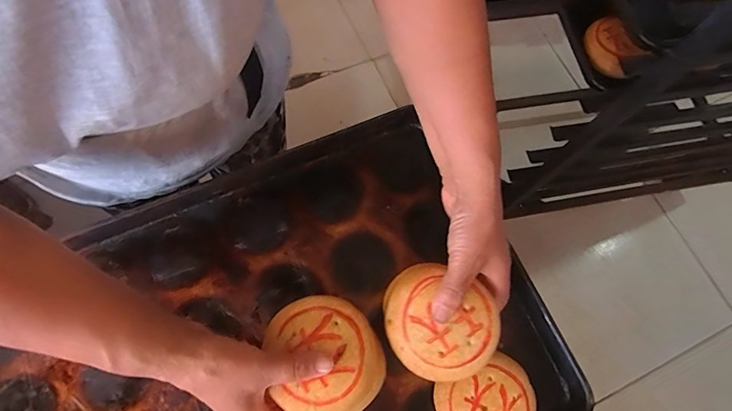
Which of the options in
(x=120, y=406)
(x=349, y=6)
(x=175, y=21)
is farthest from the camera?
(x=349, y=6)

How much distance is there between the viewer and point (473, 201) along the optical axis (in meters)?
0.363

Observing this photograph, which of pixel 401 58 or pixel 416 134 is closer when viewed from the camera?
pixel 401 58

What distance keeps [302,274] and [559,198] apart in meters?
0.928

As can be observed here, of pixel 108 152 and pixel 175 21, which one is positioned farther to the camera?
pixel 108 152

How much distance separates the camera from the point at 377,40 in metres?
1.459

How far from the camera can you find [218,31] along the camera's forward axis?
256mm

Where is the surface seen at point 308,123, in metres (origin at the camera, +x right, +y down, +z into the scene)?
(-0.186, -0.266, 1.406)

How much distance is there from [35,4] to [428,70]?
25.1cm

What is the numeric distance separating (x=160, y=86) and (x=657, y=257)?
4.713ft

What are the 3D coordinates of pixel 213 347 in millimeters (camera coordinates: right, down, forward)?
(-117, 109, 331)

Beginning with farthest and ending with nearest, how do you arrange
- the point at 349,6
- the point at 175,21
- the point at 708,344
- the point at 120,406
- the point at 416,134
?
1. the point at 349,6
2. the point at 708,344
3. the point at 416,134
4. the point at 120,406
5. the point at 175,21

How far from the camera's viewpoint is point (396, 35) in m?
0.349

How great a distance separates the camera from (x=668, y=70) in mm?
567

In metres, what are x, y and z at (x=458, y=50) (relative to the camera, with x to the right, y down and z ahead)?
(0.072, -0.120, 0.334)

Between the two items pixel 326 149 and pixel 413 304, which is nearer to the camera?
pixel 413 304

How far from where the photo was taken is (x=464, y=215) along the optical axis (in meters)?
0.366

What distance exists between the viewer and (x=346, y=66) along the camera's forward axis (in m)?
1.446

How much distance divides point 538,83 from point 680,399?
3.589 feet

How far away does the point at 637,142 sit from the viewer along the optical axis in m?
0.888

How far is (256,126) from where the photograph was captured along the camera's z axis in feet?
1.799

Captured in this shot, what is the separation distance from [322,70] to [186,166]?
1057 millimetres

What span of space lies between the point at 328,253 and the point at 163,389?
0.221 metres
